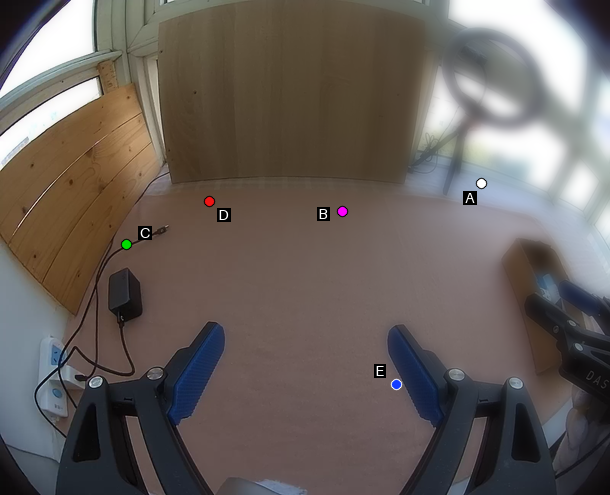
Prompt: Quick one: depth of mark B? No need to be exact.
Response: 42 centimeters

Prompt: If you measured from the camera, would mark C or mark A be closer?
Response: mark C

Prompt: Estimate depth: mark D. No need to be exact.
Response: 43 centimeters

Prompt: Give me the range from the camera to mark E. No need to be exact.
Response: 23 centimeters

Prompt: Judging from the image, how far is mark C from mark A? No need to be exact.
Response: 96 centimeters

